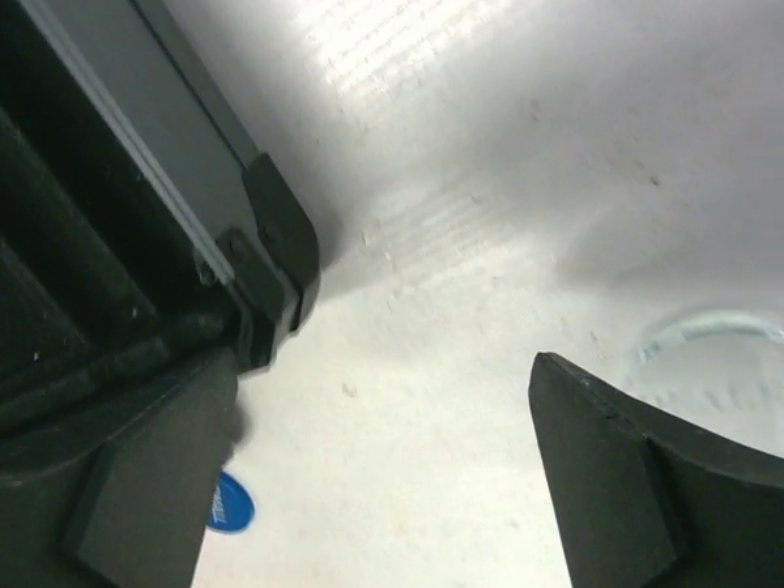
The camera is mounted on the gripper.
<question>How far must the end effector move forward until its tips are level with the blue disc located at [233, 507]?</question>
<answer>approximately 18 mm</answer>
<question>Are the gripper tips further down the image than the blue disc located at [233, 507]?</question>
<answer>no</answer>
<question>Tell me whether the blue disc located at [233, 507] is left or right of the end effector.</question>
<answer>left</answer>
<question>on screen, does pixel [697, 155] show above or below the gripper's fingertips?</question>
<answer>above</answer>
